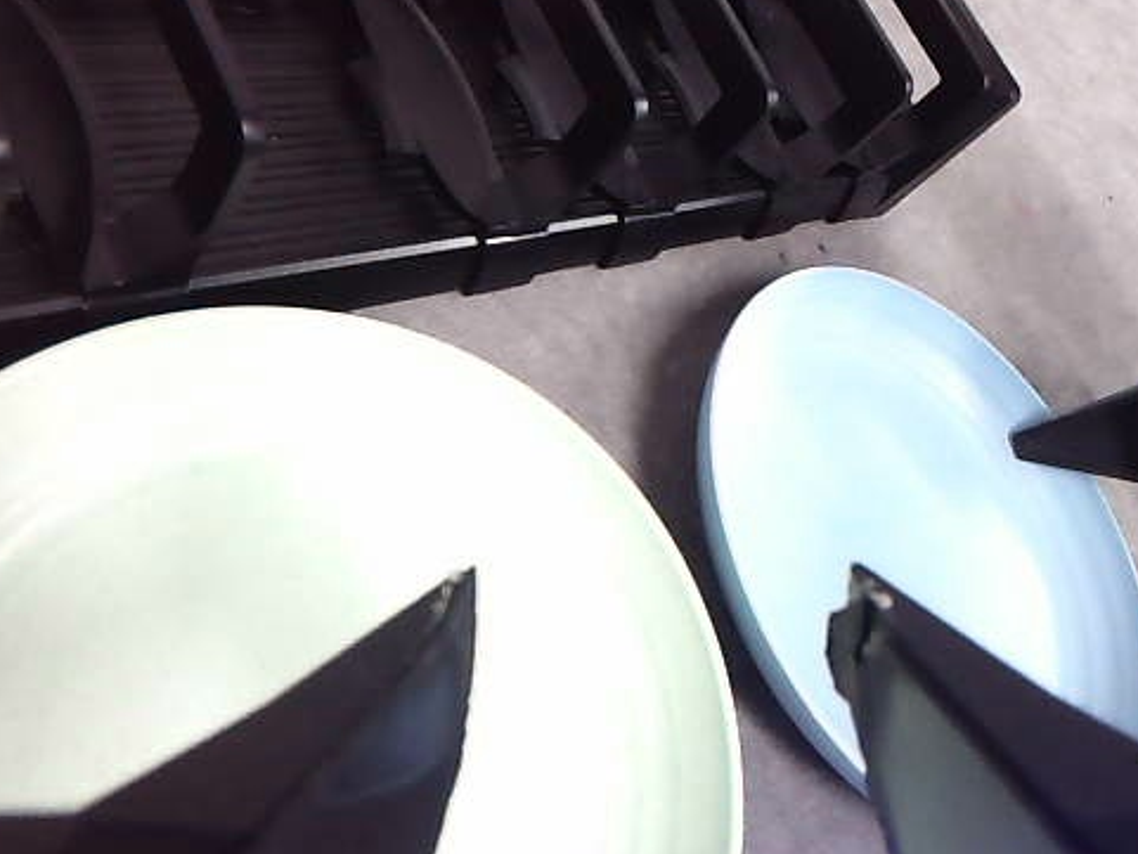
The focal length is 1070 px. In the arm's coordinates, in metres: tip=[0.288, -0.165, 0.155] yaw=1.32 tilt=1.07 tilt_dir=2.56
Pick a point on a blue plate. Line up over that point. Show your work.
Blue plate: pixel (862, 410)
Going straight down, the gripper lands at: (326, 849)
Gap right in the image ≈ 0.167 m
Gap up in the image ≈ 0.169 m
Image right, in the arm's axes = (cos(yaw), sin(yaw)) = (cos(1.32), sin(1.32)) = (0.248, 0.969)
Image up, in the arm's axes = (-sin(yaw), cos(yaw)) = (-0.969, 0.248)
Move = gap right · image right + gap up · image up = 0.167 · (0.248, 0.969) + 0.169 · (-0.969, 0.248) = (-0.122, 0.204) m
Target = tip + move = (0.288, -0.165) + (-0.122, 0.204) = (0.166, 0.039) m
Distance to move = √((-0.122)² + 0.204²) = 0.238 m
Already lined up (within 0.02 m)? 0.238 ≥ 0.02, so no
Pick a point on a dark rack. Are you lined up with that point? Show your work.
Dark rack: pixel (140, 124)
Going straight down, the gripper lands at: (326, 849)
Gap right in the image ≈ -0.085 m
Gap up in the image ≈ 0.166 m
Image right, in the arm's axes = (cos(yaw), sin(yaw)) = (cos(1.32), sin(1.32)) = (0.248, 0.969)
Image up, in the arm's axes = (-sin(yaw), cos(yaw)) = (-0.969, 0.248)
Move = gap right · image right + gap up · image up = -0.085 · (0.248, 0.969) + 0.166 · (-0.969, 0.248) = (-0.182, -0.041) m
Target = tip + move = (0.288, -0.165) + (-0.182, -0.041) = (0.106, -0.206) m
Distance to move = √((-0.182)² + (-0.041)²) = 0.187 m
Lined up (within 0.02 m)? 0.187 ≥ 0.02, so no
